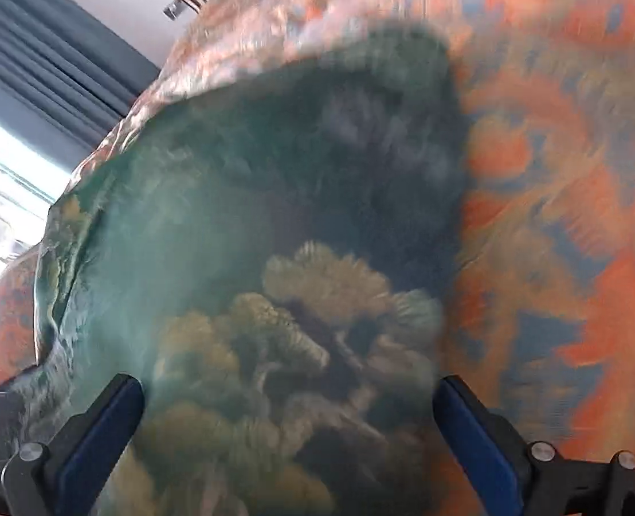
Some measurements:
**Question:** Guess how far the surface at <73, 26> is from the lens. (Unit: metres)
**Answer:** 1.36 m

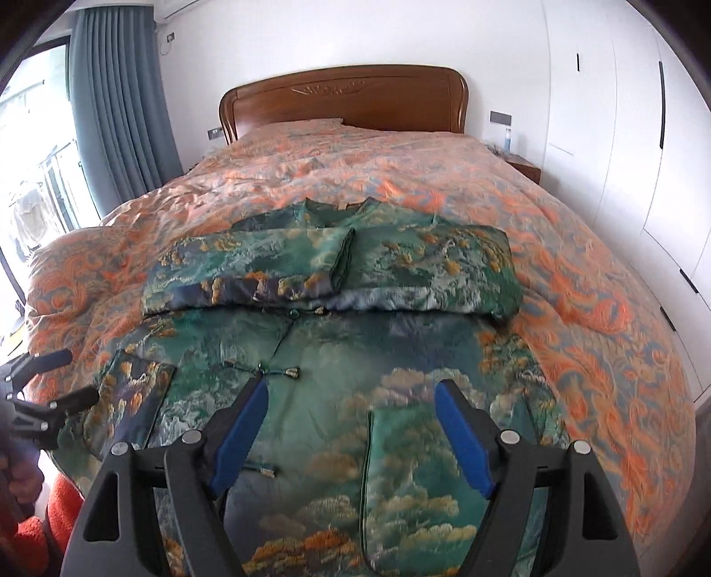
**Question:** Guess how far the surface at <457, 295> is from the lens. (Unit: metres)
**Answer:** 0.26 m

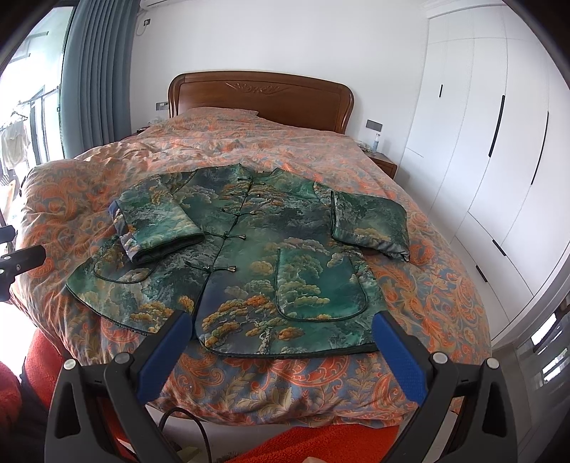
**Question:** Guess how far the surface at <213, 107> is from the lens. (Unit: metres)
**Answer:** 1.58 m

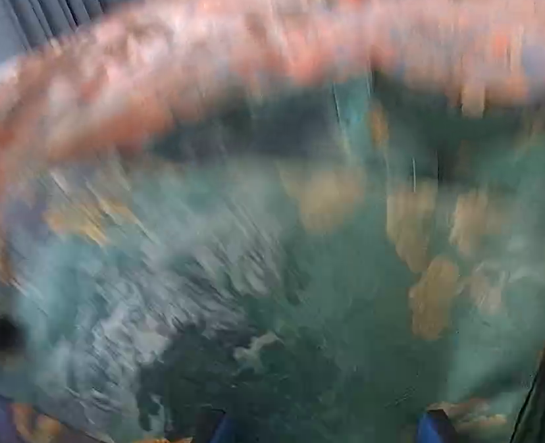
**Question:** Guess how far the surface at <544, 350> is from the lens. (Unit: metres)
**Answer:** 0.11 m

